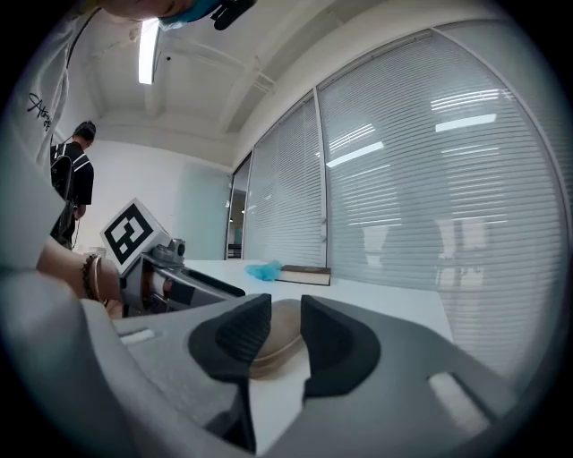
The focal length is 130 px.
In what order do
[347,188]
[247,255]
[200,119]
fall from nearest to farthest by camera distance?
[347,188] < [247,255] < [200,119]

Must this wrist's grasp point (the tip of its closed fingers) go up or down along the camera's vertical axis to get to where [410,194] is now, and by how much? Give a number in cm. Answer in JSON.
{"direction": "up", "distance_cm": 17.7}

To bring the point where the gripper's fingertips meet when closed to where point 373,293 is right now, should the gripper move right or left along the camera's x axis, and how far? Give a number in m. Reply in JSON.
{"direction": "right", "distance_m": 0.292}

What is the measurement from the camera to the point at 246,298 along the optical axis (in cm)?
9.3

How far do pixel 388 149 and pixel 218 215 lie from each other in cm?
244.2

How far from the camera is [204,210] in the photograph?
2089mm

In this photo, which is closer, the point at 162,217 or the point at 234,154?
the point at 162,217

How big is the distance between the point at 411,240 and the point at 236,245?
2469 mm

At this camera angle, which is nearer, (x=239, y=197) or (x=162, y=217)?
(x=162, y=217)

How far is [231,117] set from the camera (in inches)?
83.85

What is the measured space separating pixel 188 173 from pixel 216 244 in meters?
1.347

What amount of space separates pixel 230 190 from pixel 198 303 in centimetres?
263.1

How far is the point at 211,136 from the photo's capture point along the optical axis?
2.272 metres

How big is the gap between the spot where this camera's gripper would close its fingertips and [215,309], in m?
0.054

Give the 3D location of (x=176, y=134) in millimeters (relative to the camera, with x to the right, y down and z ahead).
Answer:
(-2101, -1747, 1819)

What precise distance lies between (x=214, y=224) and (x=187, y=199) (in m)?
0.638

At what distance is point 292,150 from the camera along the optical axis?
104.5cm

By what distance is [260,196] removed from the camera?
136.5cm

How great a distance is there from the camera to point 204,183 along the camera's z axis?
211.8 centimetres

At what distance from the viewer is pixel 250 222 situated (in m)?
1.475

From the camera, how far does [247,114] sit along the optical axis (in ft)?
7.390

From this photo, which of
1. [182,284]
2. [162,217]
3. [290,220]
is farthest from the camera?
[162,217]

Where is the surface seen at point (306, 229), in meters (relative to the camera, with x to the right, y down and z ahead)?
(0.120, 0.020, 0.821)

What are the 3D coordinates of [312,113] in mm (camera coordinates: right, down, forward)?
(204, -936, 906)

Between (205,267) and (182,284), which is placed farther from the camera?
(205,267)

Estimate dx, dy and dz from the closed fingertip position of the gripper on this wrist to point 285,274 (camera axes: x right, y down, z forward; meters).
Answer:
(-0.002, 0.143, 0.423)

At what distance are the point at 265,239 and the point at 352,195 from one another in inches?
31.92
